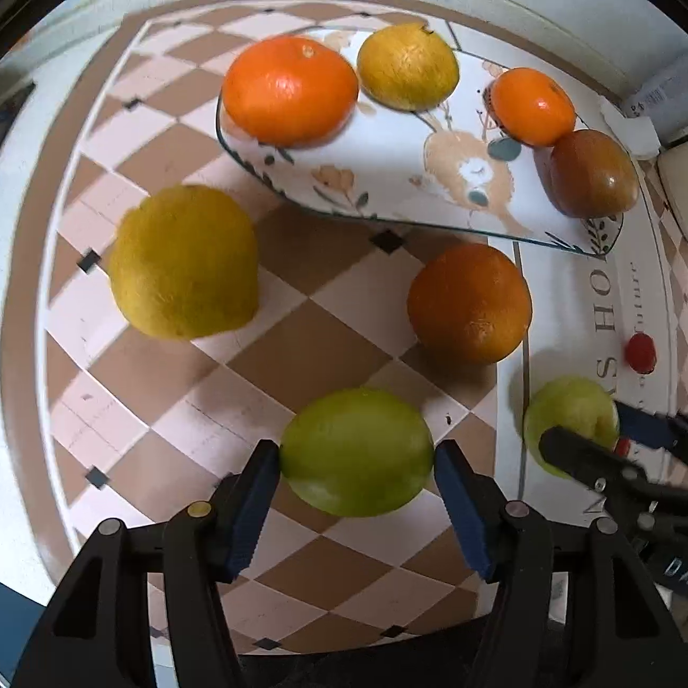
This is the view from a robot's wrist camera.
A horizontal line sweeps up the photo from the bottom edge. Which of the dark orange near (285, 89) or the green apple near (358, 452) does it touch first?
the green apple
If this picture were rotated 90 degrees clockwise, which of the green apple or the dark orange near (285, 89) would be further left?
the green apple
